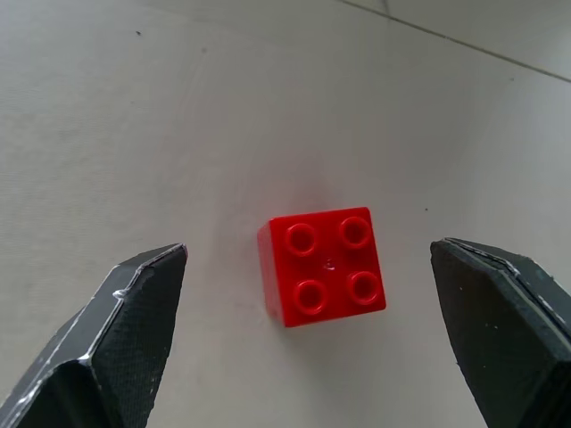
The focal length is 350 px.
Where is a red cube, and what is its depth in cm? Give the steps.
Location: (318, 256)
Edges: (263, 275), (377, 256)
Apparent size = √((377 - 263)² + (275 - 256)²) = 116 px
Real size ≈ 3.7 cm
Depth = focal length · real size / apparent size = 350 · 3.7 / 116 = 11.2 cm
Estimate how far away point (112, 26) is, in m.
0.131
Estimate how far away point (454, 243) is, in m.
0.092
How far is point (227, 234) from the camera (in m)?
0.125
